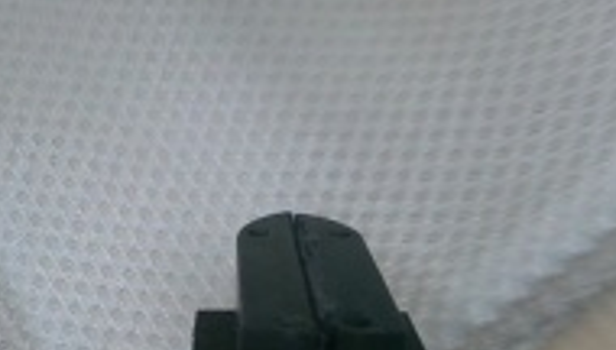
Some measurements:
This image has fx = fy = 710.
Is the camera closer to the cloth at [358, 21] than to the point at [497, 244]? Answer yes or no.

no

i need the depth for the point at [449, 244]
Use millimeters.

About 129 mm.

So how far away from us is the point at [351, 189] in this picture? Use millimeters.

I'd say 138 mm.

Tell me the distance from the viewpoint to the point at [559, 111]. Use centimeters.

I'd say 15.0 cm.

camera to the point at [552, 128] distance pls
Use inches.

5.7 in, roughly.

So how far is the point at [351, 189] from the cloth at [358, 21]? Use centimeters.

Straight line: 4.4 cm.

